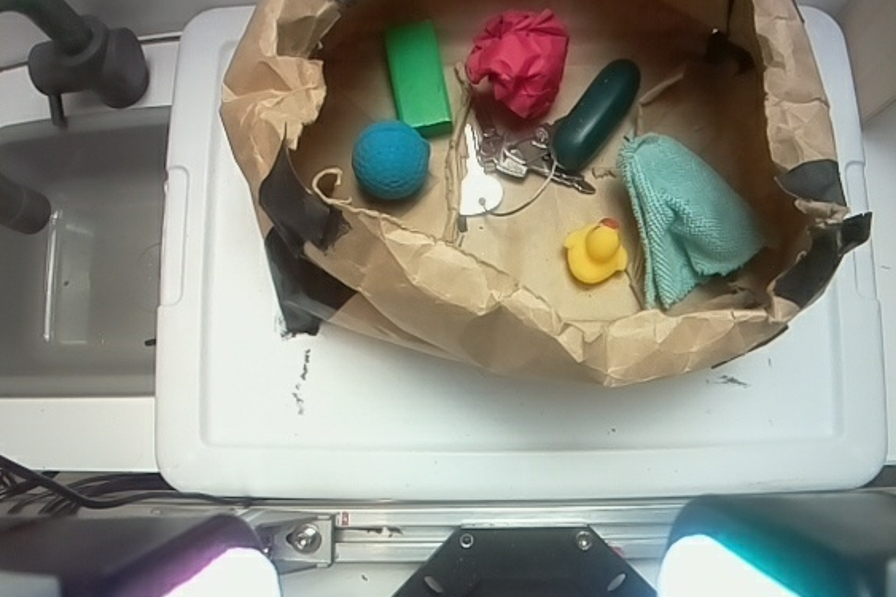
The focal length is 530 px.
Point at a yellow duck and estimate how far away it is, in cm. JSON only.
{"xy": [599, 253], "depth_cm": 28.2}
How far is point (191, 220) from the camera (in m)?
0.296
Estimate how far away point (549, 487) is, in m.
0.287
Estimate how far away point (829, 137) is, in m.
0.195
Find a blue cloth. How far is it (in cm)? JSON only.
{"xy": [686, 217], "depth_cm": 26.6}
